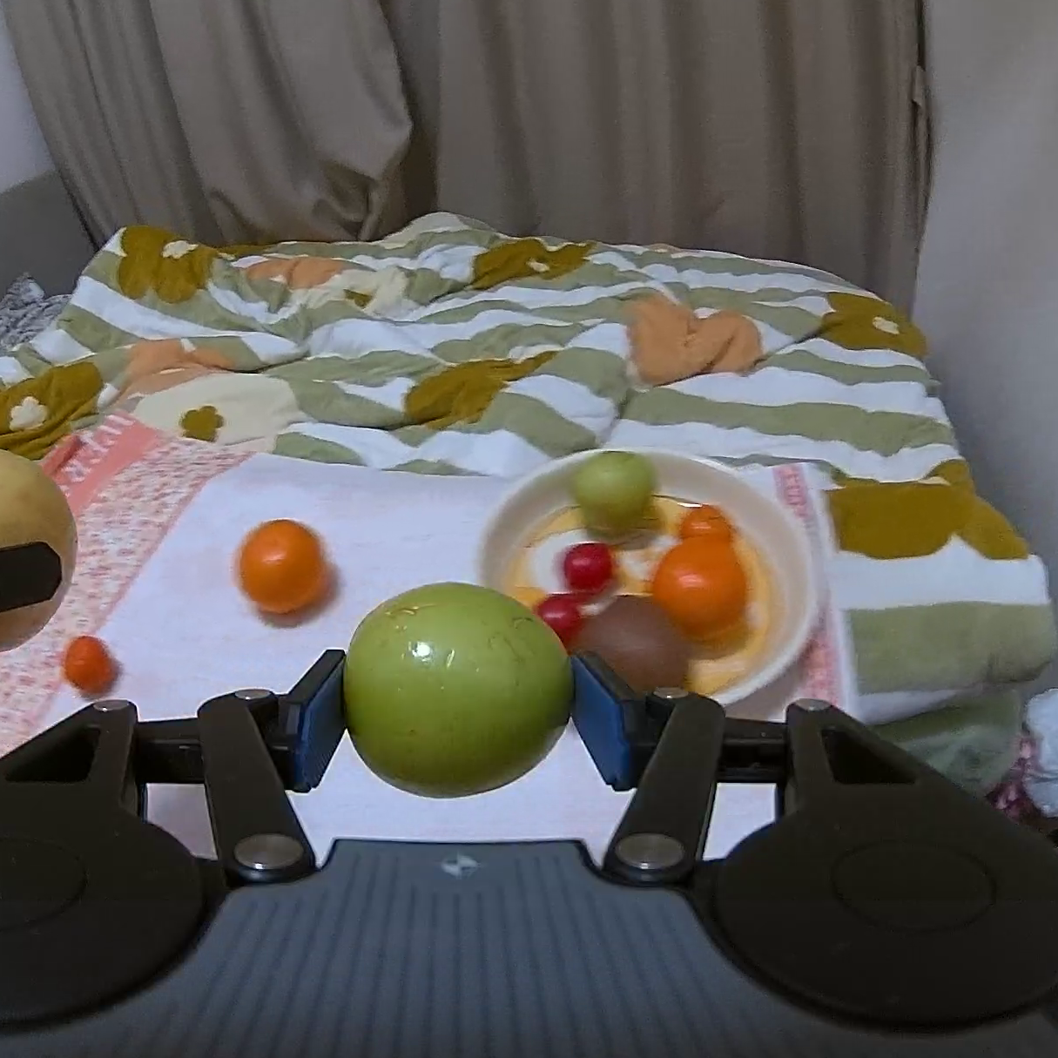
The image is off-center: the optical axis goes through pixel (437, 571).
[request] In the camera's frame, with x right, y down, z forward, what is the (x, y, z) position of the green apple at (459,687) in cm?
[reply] (0.1, 3.3, 11.7)
